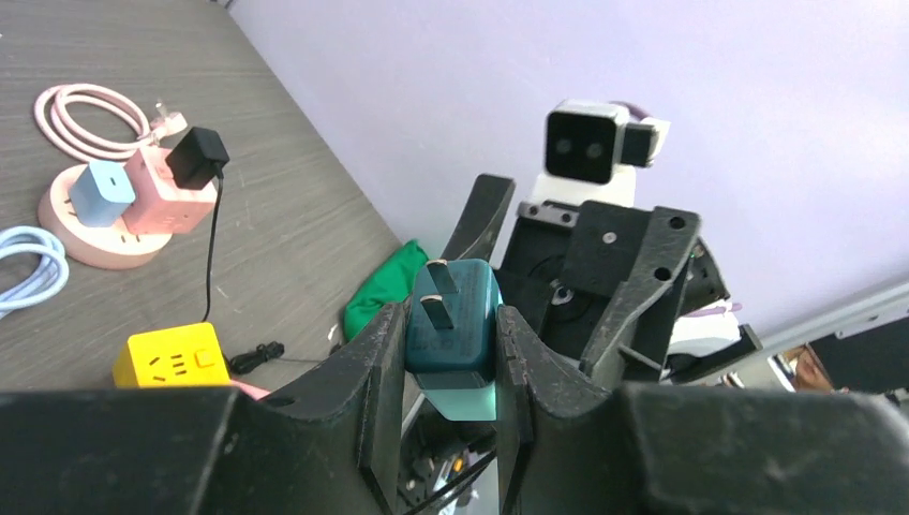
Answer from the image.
[request] Which direction on screen, down or up, brings the black plug at 197,160 to the teal plug at 449,356?
[reply] Down
[request] Would moving the black plug at 197,160 left or right bring it to the horizontal centre of the image?
[reply] Right
[request] Does the black plug at 197,160 measure less than 4.1 centimeters in width?
[reply] No
